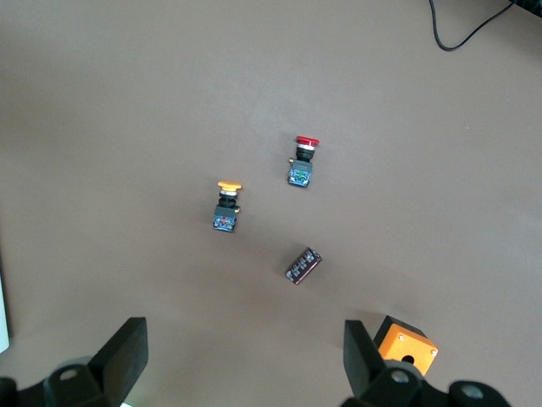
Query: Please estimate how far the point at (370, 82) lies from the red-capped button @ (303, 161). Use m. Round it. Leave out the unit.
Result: 0.17
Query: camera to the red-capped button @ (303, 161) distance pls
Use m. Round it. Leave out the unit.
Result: 0.53
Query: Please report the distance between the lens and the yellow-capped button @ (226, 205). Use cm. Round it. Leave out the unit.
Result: 55
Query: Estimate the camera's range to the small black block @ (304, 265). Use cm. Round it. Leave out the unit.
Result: 56
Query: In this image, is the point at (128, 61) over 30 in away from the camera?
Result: No
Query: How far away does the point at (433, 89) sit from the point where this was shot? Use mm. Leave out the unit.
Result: 542
